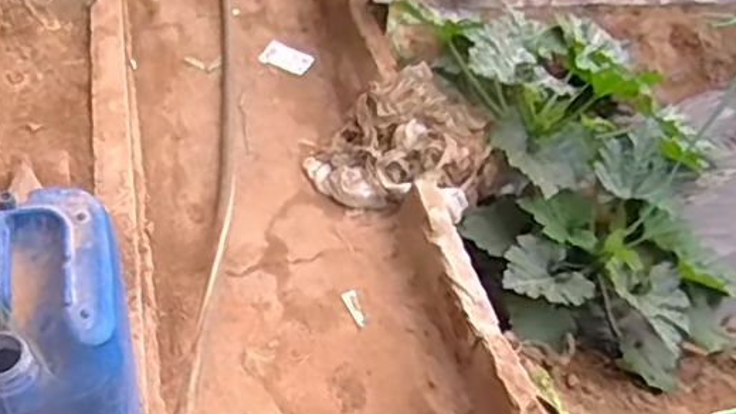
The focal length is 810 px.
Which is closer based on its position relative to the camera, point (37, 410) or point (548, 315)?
point (37, 410)

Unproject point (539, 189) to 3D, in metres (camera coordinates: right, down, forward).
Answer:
(0.368, -0.035, 1.900)

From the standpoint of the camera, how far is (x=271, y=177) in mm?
1905

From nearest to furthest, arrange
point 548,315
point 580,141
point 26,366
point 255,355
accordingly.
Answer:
point 26,366 → point 255,355 → point 548,315 → point 580,141

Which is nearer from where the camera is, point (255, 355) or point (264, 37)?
point (255, 355)

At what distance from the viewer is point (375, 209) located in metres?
1.89

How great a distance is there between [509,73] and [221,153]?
0.74m

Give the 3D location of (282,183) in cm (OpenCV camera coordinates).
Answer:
(-20.2, -5.4, 190.3)

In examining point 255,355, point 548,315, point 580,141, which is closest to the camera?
point 255,355

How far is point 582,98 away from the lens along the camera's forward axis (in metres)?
2.37

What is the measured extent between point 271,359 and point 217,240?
29.9cm

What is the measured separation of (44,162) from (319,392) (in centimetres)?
70.4

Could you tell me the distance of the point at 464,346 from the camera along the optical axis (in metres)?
1.62

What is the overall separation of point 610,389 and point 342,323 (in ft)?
1.94

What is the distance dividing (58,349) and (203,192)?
1035 mm

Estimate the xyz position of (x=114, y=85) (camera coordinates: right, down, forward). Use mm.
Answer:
(-581, -280, 1813)

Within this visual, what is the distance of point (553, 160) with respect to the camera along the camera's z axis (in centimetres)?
202.4

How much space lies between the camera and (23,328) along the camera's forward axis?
82.1cm

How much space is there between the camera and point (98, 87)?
1776 mm

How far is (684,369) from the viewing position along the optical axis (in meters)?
1.91

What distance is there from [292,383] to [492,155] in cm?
78.4

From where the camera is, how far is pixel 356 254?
5.870 ft
